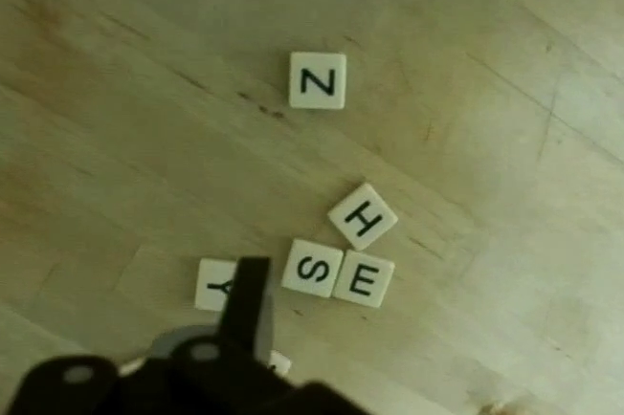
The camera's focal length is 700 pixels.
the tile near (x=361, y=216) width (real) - 2 cm
